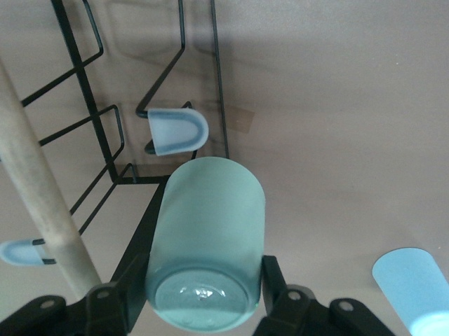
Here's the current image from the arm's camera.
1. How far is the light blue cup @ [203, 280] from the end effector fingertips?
Roughly 4.3 cm.
